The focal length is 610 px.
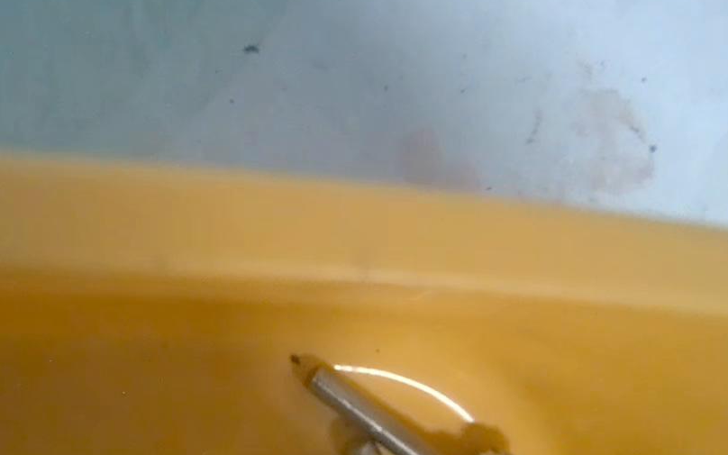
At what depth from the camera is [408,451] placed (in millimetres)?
100

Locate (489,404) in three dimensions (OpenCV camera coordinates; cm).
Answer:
(2.0, 2.9, 10.6)

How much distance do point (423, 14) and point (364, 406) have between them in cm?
6.1

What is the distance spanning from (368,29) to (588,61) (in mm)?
42

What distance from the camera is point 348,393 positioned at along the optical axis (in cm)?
9.7

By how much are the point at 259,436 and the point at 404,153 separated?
0.05 meters

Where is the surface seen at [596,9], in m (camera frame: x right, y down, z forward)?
(0.039, -0.034, 0.121)

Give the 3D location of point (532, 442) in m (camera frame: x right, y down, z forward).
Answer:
(0.028, 0.036, 0.108)

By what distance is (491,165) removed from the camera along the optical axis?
11.3 centimetres

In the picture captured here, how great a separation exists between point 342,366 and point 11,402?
52 millimetres

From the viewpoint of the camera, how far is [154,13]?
3.61 inches

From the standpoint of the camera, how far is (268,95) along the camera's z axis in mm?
98

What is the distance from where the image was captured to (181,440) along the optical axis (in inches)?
3.52

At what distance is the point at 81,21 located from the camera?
0.288ft

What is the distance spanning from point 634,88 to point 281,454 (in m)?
0.09

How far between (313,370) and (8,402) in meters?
0.05

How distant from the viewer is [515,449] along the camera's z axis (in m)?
0.11

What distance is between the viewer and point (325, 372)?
96 millimetres
